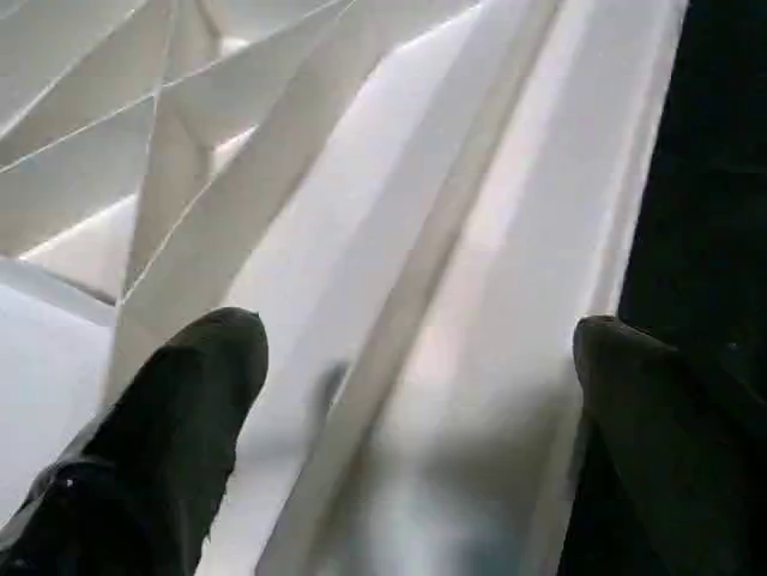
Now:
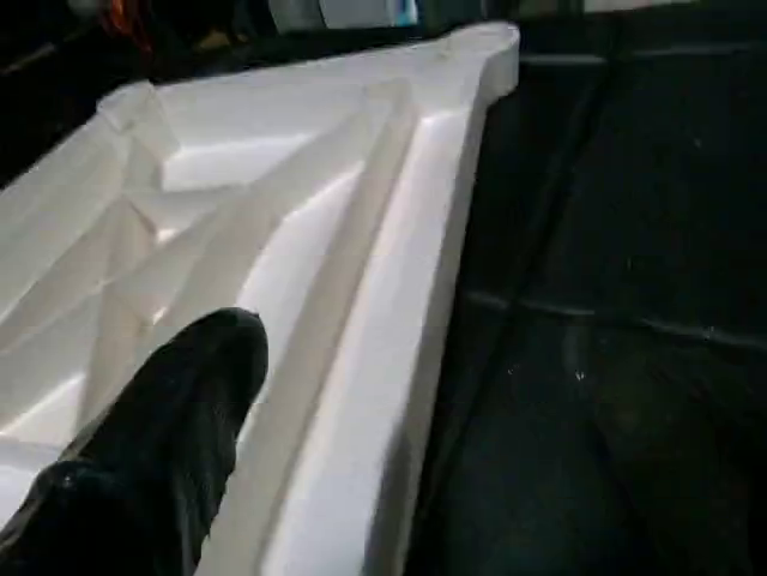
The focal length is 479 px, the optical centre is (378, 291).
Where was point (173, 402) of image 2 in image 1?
on the gripper
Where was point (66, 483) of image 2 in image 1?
on the gripper
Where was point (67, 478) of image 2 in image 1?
on the gripper
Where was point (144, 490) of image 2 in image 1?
on the gripper
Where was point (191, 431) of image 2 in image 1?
on the gripper
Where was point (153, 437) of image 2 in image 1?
on the gripper
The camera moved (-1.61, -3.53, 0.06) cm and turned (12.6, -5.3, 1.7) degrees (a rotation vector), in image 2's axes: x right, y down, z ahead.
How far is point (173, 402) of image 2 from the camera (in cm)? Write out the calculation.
In image 1: it moves with the camera, so can't triangulate
Estimated depth ≈ 7.0 cm
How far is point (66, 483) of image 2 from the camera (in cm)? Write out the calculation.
In image 1: it moves with the camera, so can't triangulate
Estimated depth ≈ 5.4 cm
